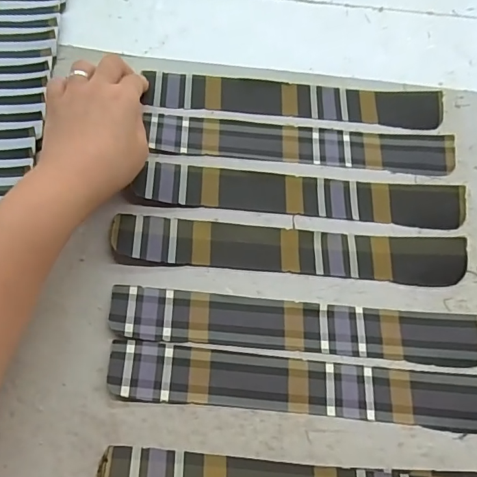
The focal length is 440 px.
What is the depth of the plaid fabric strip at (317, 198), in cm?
35.0
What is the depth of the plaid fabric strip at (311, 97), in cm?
38.3
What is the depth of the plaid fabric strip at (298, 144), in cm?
36.8
